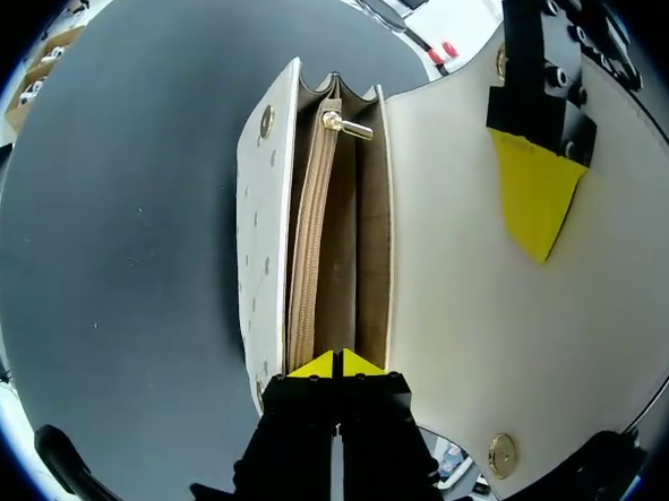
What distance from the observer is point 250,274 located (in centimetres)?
12.9

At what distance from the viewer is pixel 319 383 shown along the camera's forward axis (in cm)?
7.4

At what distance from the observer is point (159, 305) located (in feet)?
0.486

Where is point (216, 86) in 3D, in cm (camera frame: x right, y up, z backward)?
(-12.0, 16.9, -18.0)

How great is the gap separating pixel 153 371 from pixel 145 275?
8.0 centimetres

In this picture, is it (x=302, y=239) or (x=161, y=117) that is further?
(x=161, y=117)

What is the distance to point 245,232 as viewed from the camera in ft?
0.467

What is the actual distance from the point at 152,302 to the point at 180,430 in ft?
0.403

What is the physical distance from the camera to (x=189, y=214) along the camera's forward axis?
0.169m

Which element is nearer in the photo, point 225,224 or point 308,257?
point 308,257

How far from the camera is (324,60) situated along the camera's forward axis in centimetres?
26.3

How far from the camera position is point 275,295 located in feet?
0.315

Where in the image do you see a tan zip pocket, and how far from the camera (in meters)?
(314,242), 0.100 meters

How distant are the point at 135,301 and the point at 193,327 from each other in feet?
0.179

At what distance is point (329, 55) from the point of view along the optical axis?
0.270m

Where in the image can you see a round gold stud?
[504,454]

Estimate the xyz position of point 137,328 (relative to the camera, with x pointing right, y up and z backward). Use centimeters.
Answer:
(-15.7, -5.9, -13.4)

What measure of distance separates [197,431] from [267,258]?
0.637 feet
